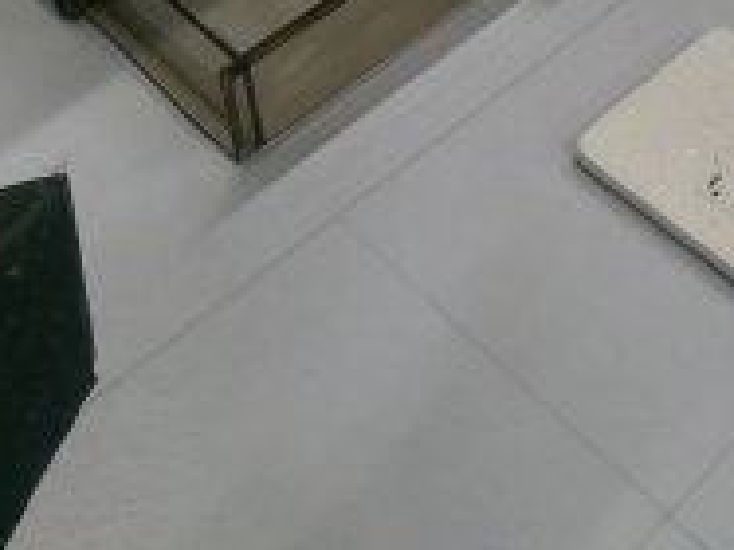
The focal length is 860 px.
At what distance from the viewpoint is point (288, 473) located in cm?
16.2

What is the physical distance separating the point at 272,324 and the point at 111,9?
9.7 centimetres

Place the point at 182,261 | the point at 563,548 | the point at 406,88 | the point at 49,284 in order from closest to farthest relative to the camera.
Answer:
the point at 49,284 → the point at 563,548 → the point at 182,261 → the point at 406,88

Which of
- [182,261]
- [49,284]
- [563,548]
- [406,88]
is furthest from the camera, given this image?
[406,88]

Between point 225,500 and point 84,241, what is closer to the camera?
point 225,500

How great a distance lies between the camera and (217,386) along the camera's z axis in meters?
0.172

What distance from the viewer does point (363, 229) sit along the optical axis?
19.1 cm

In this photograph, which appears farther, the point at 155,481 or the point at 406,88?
the point at 406,88

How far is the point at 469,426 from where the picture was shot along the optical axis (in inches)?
6.55

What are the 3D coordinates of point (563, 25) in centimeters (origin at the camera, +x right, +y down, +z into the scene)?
(5.1, -6.4, 22.2)

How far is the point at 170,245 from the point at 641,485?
0.363ft

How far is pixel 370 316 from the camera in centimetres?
17.9

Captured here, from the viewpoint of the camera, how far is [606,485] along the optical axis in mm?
159

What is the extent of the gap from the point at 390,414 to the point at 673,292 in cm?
6.6

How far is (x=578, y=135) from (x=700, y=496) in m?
0.088

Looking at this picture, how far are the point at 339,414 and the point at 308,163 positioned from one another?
0.209 ft

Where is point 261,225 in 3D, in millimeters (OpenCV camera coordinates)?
(-24, -11, 193)

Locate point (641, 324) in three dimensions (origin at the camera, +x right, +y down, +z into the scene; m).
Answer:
(0.057, 0.010, 0.177)

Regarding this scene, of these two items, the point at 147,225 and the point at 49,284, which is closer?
the point at 49,284

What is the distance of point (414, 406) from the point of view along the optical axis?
0.169 meters

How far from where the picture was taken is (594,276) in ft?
0.601

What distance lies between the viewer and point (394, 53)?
0.219 m
